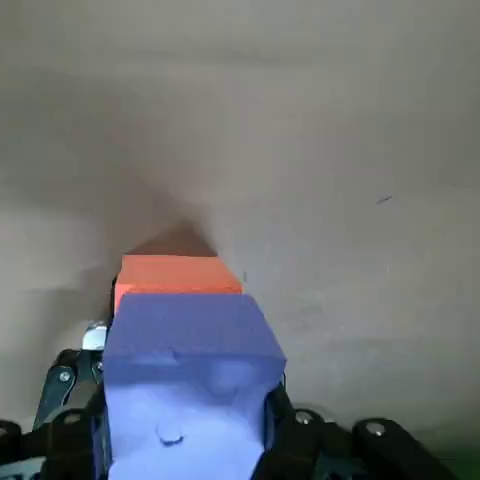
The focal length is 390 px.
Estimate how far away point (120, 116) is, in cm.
21.9
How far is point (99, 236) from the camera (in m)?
0.23
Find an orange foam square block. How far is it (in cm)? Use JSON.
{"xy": [146, 274], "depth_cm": 19.6}
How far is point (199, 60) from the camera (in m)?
0.22
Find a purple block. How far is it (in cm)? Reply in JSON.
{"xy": [194, 360], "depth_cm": 12.3}
